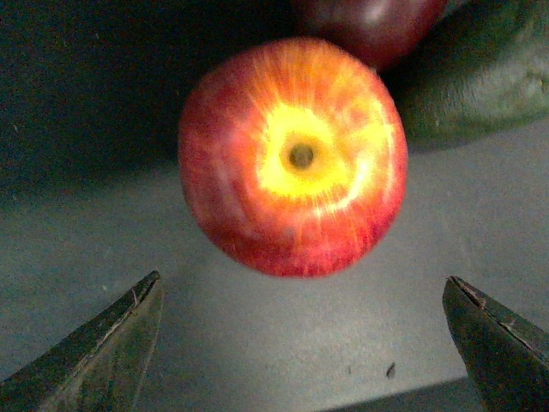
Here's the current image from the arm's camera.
in gripper-cam coordinates, is the apple @ [294, 152] an up move or a down move?
[A] down
[B] up
=> [B] up
